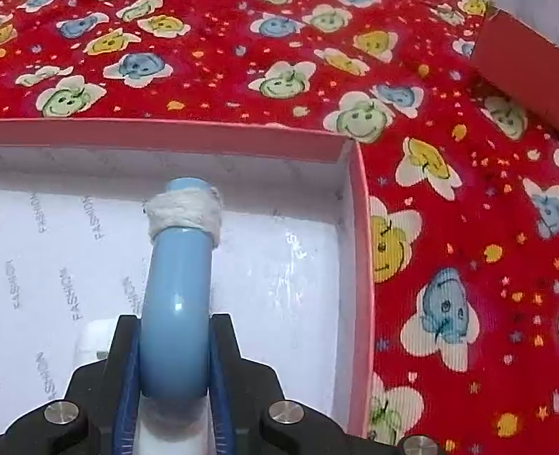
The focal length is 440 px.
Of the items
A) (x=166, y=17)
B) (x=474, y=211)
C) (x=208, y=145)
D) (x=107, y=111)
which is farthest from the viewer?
(x=166, y=17)

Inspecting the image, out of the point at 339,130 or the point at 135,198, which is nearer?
the point at 135,198

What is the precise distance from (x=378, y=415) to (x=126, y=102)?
7.60 inches

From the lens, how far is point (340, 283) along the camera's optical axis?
16.3 centimetres

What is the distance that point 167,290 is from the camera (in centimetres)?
11.1

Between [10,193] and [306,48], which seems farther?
[306,48]

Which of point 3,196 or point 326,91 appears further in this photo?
point 326,91

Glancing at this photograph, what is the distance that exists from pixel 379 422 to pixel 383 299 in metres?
0.046

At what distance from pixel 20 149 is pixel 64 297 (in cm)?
7.2

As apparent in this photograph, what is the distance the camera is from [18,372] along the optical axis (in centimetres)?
13.5

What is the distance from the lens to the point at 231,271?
0.164 metres

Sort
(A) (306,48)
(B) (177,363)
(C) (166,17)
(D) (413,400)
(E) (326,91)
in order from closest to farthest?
(B) (177,363)
(D) (413,400)
(E) (326,91)
(A) (306,48)
(C) (166,17)

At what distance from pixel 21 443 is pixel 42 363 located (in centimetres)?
8.7

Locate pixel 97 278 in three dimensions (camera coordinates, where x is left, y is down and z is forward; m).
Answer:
(0.069, 0.020, 0.158)

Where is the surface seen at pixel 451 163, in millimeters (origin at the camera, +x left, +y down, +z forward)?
(-89, -31, 210)

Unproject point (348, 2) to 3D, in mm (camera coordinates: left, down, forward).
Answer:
(-67, -185, 335)

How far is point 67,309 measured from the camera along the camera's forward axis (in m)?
0.150

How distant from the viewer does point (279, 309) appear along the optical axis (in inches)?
6.20

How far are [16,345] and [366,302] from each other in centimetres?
12.6

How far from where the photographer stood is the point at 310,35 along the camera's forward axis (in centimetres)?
29.2

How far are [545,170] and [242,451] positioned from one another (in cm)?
23.4

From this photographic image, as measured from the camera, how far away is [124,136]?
164 millimetres

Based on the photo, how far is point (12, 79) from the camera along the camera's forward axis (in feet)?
0.817
